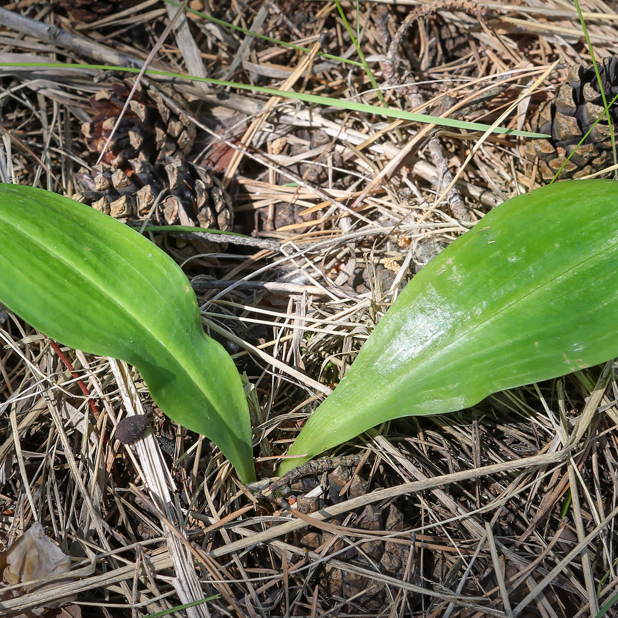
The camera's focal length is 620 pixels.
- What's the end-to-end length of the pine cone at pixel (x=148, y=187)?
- It measures roughly 45 mm.
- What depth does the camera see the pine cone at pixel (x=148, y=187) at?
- It's 180 mm away.
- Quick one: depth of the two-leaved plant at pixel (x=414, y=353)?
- Somewhere near 146 mm.
